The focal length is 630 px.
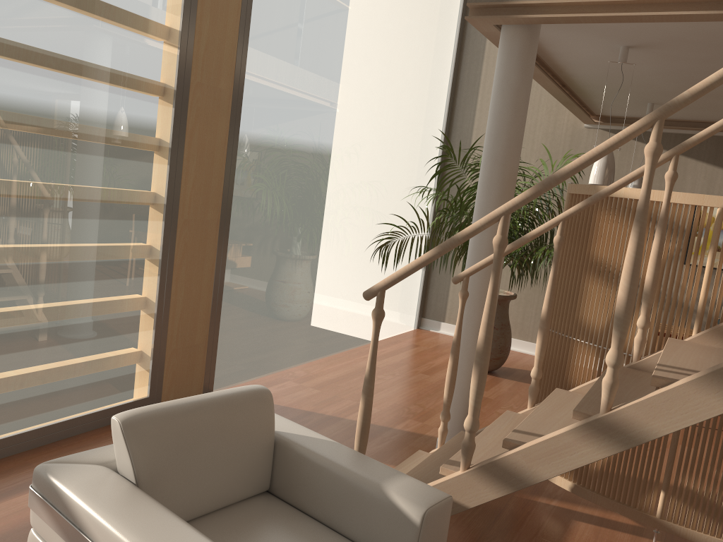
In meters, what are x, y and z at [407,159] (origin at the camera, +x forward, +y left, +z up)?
(6.19, -0.45, 1.11)

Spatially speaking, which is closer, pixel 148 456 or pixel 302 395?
pixel 148 456

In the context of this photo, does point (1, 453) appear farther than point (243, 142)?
No

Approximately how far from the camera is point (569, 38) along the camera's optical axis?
359cm

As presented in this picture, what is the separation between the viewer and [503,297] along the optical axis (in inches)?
214

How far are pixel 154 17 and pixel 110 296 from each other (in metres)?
1.50

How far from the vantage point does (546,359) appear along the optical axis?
3347 mm

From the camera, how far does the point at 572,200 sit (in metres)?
3.24

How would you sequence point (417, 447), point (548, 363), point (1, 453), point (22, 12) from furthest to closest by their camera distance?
point (417, 447) > point (548, 363) > point (1, 453) > point (22, 12)

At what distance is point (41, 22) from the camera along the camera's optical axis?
9.09 feet

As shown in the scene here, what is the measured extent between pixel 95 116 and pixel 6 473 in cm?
172

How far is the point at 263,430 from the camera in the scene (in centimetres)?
215

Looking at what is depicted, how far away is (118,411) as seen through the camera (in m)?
3.53

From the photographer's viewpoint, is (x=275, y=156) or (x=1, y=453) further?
(x=275, y=156)

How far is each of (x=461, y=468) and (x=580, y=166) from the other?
110 cm

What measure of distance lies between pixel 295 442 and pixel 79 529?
75 centimetres

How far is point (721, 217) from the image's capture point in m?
2.71

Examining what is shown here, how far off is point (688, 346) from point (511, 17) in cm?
175

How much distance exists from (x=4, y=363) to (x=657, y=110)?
2.88 meters

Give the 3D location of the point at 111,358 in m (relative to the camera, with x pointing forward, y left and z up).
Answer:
(3.43, 1.37, -0.48)

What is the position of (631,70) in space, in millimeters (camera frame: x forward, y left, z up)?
(4158, -1793, 1329)

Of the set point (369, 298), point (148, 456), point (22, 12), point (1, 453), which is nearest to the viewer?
point (148, 456)

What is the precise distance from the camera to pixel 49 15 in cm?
280
